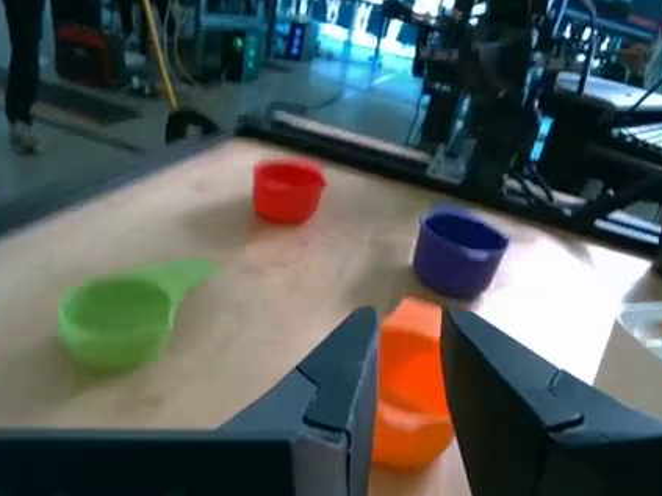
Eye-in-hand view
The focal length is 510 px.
> How far does the bowl at pixel (290, 182) lie from the point of view of this shot?
0.550 metres
> the dark blue cup at pixel (446, 271), width
0.075 metres
> Width of the bowl at pixel (290, 182) please.
0.069 metres
> What's the straight distance from the orange cup at pixel (412, 440) over to the bowl at pixel (290, 182)?
0.352 metres
